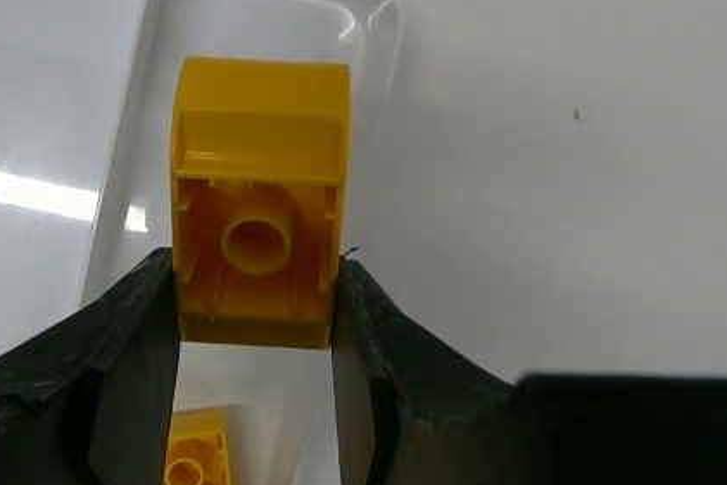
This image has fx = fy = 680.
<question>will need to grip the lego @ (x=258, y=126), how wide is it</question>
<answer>1.3 inches</answer>
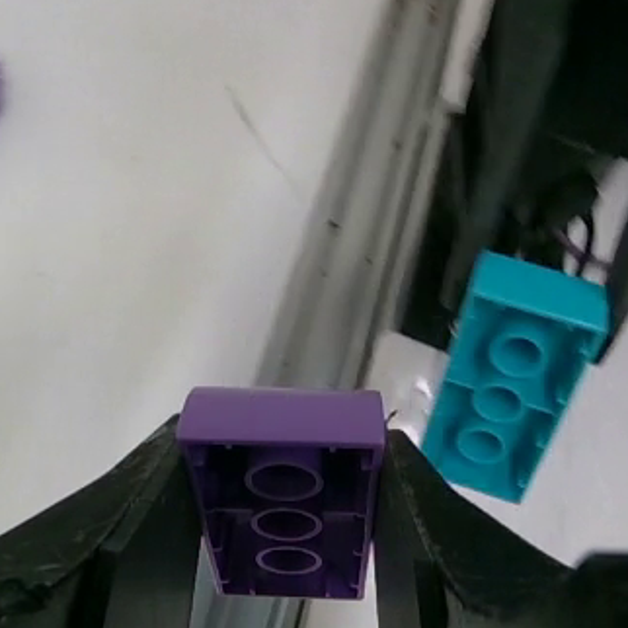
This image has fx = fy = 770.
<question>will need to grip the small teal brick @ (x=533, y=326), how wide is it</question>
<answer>1.2 inches</answer>
